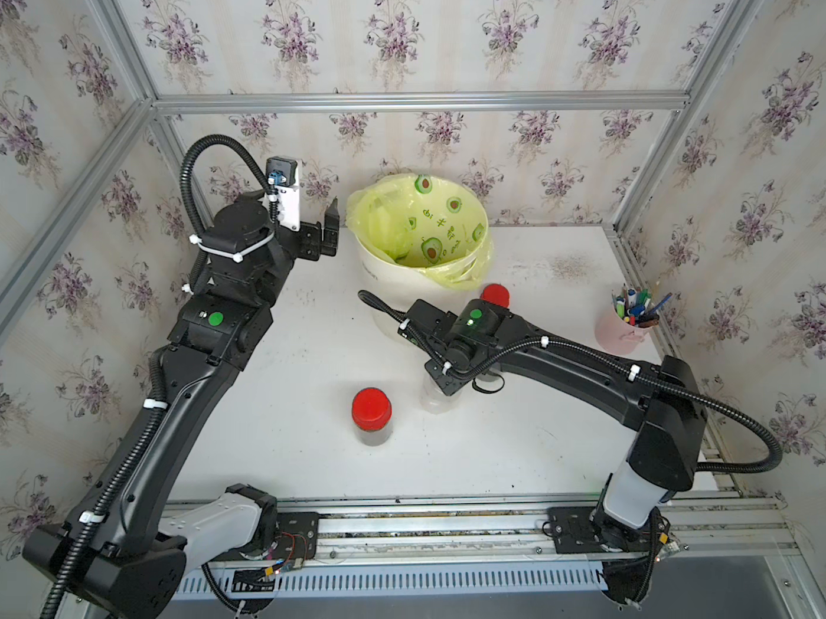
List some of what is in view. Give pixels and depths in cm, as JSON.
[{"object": "green avocado print bag", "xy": [438, 228], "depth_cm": 95.7}, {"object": "left red lid jar", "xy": [372, 408], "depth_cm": 77.2}]
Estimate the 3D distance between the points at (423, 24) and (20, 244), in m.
0.804
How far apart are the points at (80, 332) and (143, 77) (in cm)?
52.9
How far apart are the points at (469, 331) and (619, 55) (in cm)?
75.7
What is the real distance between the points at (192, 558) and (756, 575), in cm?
88.2
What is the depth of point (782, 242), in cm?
78.3
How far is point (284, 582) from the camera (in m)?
0.706
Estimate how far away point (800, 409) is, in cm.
74.3
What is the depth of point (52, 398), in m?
0.718
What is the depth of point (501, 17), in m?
0.879
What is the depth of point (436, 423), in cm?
87.6
